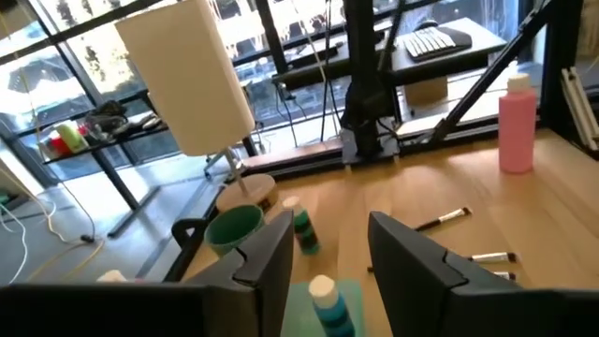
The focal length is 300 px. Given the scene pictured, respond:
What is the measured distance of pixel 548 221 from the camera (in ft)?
1.352

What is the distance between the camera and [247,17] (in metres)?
3.070

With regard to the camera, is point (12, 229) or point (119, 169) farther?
point (119, 169)

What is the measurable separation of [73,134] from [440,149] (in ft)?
7.894

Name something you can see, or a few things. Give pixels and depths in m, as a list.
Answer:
- tall pink bottle (517, 126): 0.476 m

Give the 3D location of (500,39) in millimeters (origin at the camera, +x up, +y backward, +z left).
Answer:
(420, -954, -630)

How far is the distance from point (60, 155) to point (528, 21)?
2746mm

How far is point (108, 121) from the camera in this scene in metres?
2.359

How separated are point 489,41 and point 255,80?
8.713 feet

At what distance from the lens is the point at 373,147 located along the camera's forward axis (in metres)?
0.672

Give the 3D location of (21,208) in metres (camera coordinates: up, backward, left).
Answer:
(-0.486, -3.975, 3.716)

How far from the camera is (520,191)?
47.6cm

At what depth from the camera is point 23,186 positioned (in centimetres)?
404.0

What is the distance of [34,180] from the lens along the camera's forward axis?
13.748 ft

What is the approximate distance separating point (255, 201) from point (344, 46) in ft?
2.616

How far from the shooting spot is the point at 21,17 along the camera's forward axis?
3157 millimetres

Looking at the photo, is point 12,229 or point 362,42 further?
point 12,229
